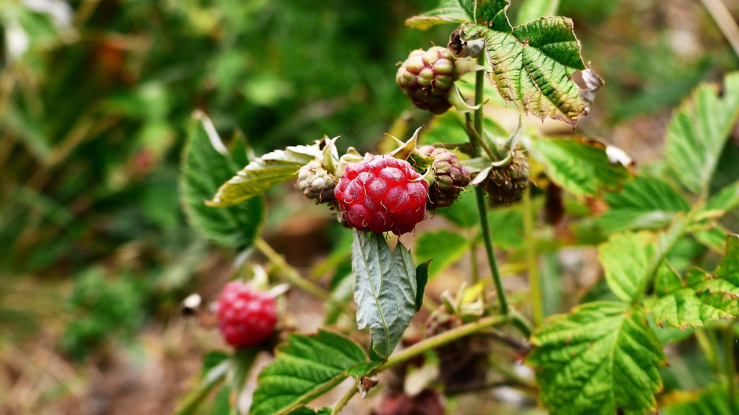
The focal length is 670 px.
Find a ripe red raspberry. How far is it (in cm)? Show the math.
Position in the image: (382, 195)
Edges: (335, 189), (425, 201)
Apparent size = √((425 - 335)² + (201 - 189)²) = 91 px
Physical size ≈ 1.7 cm
Distance = focal length · physical size / apparent size = 670 · 1.7 / 91 = 12.5 cm
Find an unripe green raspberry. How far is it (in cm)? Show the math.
Position in the image: (429, 78)
Edges: (428, 110), (429, 49)
Apparent size = √((429 - 428)² + (110 - 49)²) = 61 px
Physical size ≈ 1.1 cm
Distance = focal length · physical size / apparent size = 670 · 1.1 / 61 = 12.1 cm
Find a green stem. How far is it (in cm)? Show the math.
Position in the image: (480, 198)
Edges: (478, 58), (503, 313)
Apparent size = √((503 - 478)² + (313 - 58)²) = 256 px
Physical size ≈ 5.3 cm
Distance = focal length · physical size / apparent size = 670 · 5.3 / 256 = 13.9 cm
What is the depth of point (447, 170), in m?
0.125
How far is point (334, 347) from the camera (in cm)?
15.2
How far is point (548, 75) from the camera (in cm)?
12.1
